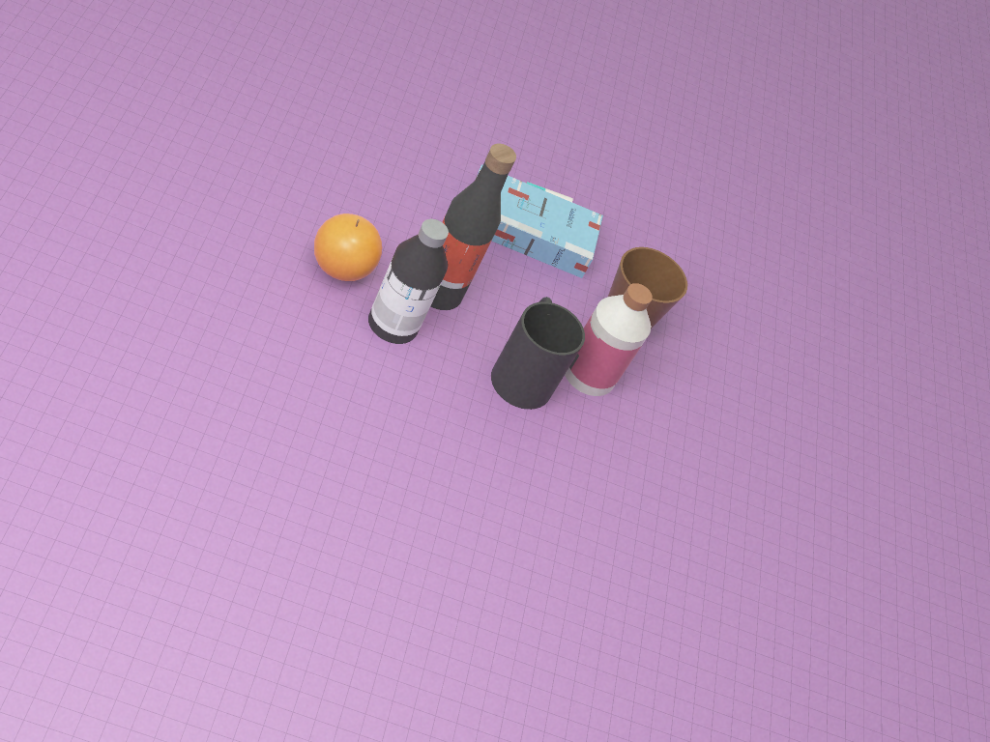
**Question:** Please tell me whether the bottle near (611,341) or point (946,378) is farther from the camera. Reply in plain English.
**Answer:** I think point (946,378).

**Question:** Please tell me whether the box near (547,227) or point (416,241) is farther from the camera. Reply in plain English.
**Answer:** I think the box near (547,227).

**Question:** Please tell me whether point (695,299) or point (428,264) is farther from the camera. Reply in plain English.
**Answer:** I think point (695,299).

